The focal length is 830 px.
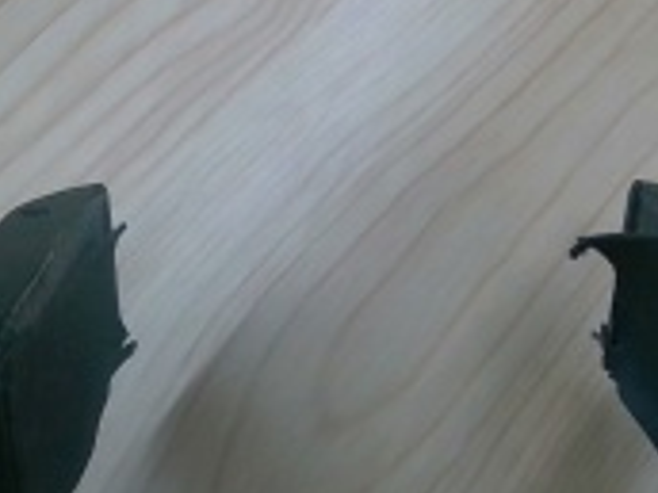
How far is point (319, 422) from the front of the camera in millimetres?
113

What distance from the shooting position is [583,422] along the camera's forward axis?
0.364 ft

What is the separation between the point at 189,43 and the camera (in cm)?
14.2

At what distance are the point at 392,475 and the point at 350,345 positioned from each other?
0.02 m

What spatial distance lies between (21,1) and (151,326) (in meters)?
0.07

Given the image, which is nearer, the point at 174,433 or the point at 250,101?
the point at 174,433

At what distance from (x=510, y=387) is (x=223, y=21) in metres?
0.08

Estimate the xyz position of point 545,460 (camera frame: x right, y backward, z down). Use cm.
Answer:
(2.8, -10.9, 2.8)

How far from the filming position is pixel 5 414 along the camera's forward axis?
0.223 ft

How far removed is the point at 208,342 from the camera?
0.12 metres

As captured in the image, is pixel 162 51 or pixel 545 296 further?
pixel 162 51

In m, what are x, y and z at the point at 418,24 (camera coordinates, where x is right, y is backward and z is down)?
(0.015, -0.140, -0.037)

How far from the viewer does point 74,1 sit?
0.484 ft

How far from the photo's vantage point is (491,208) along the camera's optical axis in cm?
12.5

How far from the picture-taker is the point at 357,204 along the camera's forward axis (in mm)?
127

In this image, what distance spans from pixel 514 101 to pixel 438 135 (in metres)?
0.01

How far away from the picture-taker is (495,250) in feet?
0.40

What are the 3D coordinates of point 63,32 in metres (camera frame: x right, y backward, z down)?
(-0.047, -0.145, -0.037)

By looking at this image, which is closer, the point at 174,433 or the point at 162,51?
the point at 174,433

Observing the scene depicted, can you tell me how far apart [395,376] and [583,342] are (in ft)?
0.09
